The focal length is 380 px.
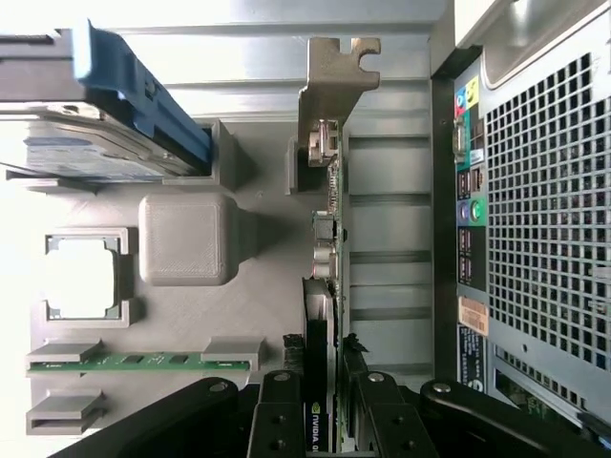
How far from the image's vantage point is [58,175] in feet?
0.70

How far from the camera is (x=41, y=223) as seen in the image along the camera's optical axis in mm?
254

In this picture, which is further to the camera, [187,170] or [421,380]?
[421,380]

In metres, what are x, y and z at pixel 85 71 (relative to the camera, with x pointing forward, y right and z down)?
(0.096, -0.057, -0.042)

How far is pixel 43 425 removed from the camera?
233mm

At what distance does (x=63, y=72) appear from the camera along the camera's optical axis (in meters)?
0.10

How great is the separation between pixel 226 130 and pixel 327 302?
14.0 centimetres

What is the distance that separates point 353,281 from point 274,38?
0.589 feet

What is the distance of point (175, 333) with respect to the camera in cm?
25.6

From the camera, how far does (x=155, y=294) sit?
0.26 metres

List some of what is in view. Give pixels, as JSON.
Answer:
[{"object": "gpu", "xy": [326, 229]}]

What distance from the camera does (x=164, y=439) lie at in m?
0.08

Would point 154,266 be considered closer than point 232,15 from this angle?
Yes

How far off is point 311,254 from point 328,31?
0.16 meters

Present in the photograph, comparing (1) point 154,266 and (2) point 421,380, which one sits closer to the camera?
(1) point 154,266

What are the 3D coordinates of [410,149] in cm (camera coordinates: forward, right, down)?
(26.3, 7.4, -5.9)

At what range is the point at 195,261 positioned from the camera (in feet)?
0.38

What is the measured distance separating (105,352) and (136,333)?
25mm
